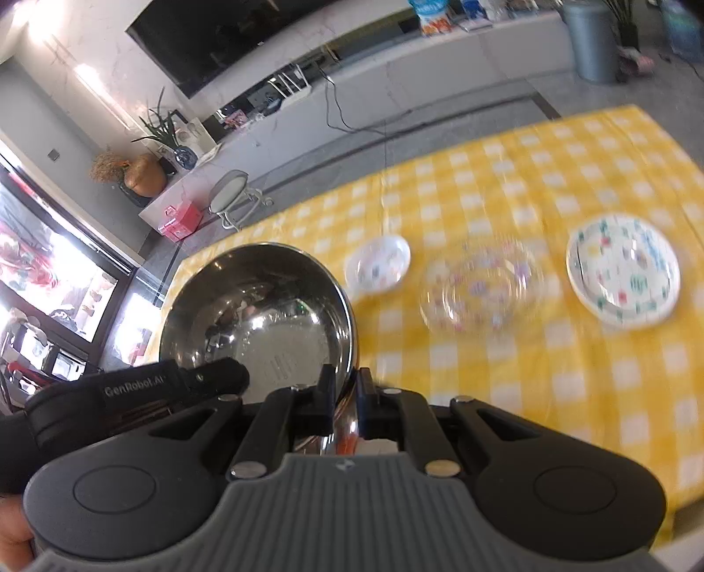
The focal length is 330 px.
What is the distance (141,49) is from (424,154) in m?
1.801

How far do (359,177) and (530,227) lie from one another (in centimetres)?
108.2

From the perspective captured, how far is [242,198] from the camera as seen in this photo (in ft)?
5.350

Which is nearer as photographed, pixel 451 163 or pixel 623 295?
pixel 623 295

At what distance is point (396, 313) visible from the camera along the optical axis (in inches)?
15.44

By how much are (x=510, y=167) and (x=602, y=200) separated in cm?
15.1

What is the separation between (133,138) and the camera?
6.055 feet

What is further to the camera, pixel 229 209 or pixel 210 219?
pixel 210 219

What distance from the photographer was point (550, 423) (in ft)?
0.788

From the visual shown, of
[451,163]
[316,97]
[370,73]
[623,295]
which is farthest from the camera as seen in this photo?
[316,97]

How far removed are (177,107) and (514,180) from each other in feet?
6.977

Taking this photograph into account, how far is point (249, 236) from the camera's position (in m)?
0.696

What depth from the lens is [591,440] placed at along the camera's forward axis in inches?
8.27

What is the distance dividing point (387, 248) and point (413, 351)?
6.25 inches

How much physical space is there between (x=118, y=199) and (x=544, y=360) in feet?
9.598

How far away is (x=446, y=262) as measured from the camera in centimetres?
39.3

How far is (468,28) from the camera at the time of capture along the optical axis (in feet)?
3.550

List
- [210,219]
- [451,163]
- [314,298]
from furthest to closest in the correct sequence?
[210,219] → [451,163] → [314,298]

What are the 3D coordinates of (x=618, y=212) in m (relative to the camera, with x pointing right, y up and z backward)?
(0.334, 0.104, -0.293)

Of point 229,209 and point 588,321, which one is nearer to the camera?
point 588,321

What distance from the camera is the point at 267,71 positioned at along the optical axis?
1514 millimetres

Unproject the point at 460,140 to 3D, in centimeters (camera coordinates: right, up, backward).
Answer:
(44.5, 61.5, -114.0)

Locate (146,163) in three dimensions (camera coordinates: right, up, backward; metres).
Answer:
(-1.450, 0.967, -1.926)
